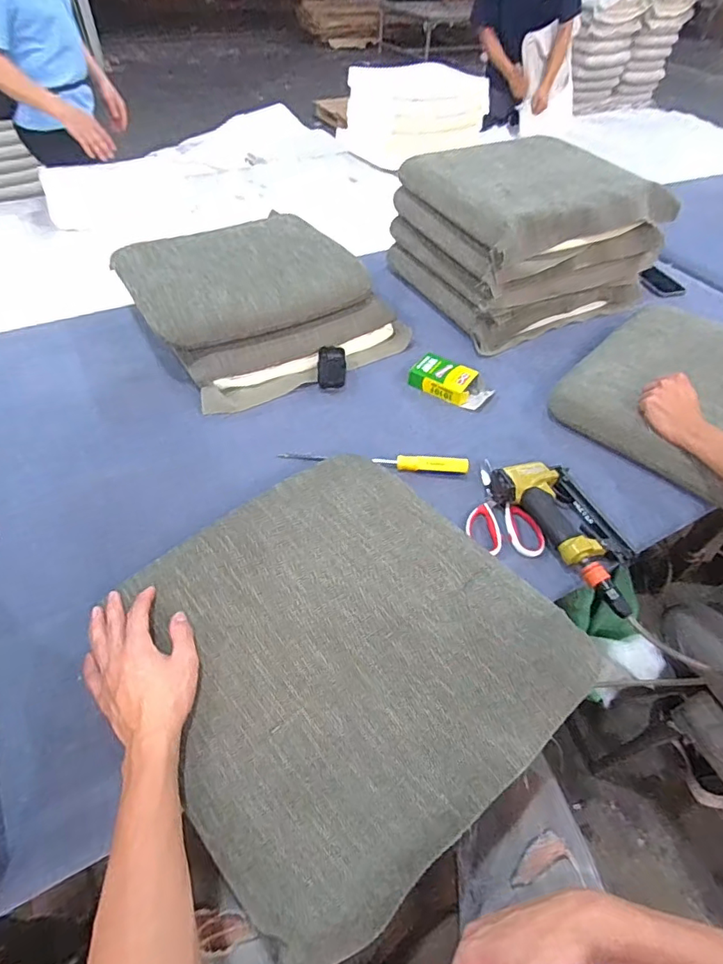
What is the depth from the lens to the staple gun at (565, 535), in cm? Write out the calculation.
Opposite edges: (489, 481), (632, 610)
Actual size across the view ≈ 27.7 cm
Size in the image = √((632 − 489)² + (610 − 481)²) = 193 px
Focal length ≈ 510 px
Depth = focal length × actual size ÷ size in the image = 510 × 27.7 ÷ 193 = 73.2 cm
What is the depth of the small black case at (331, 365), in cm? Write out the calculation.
Opposite edges: (331, 346), (331, 390)
Actual size across the view ≈ 8.5 cm
Size in the image = 390 − 346 = 44 px
Depth = focal length × actual size ÷ size in the image = 510 × 8.5 ÷ 44 = 98.5 cm
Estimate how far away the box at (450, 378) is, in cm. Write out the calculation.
Opposite edges: (412, 366), (490, 398)
Actual size across the view ≈ 16.0 cm
Size in the image = √((490 − 412)² + (398 − 366)²) = 84 px
Depth = focal length × actual size ÷ size in the image = 510 × 16.0 ÷ 84 = 97.1 cm
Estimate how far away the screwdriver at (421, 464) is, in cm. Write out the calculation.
Opposite edges: (372, 461), (469, 467)
Actual size across the view ≈ 15.7 cm
Size in the image = √((469 − 372)² + (467 − 461)²) = 97 px
Depth = focal length × actual size ÷ size in the image = 510 × 15.7 ÷ 97 = 82.5 cm
